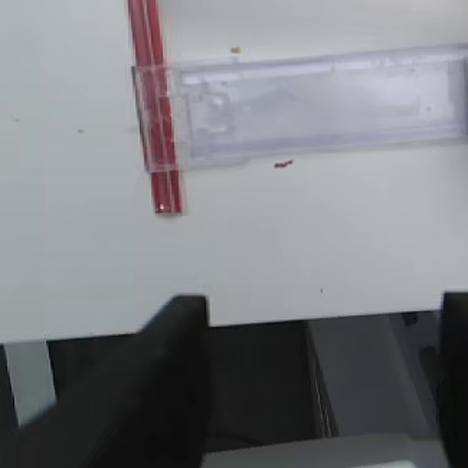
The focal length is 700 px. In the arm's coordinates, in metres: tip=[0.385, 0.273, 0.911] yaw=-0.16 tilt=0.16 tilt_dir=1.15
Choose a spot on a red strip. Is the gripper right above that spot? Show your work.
Red strip: at (151, 35)
Where the gripper would land: (304, 170)
Error right in the image ≈ -0.054 m
Error up in the image ≈ 0.051 m
Image right, in the arm's axes = (cos(yaw), sin(yaw)) = (cos(-0.16), sin(-0.16)) = (0.987, -0.159)
Image up, in the arm's axes = (-sin(yaw), cos(yaw)) = (0.159, 0.987)
Move = error right × image right + error up × image up = -0.054 × (0.987, -0.159) + 0.051 × (0.159, 0.987) = (-0.045, 0.059) m
New position = tip + move = (0.385, 0.273) + (-0.045, 0.059) = (0.340, 0.332) m
Distance to move = √((-0.045)² + 0.059²) = 0.074 m
Lined up (within 0.02 m)? 0.074 ≥ 0.02, so no
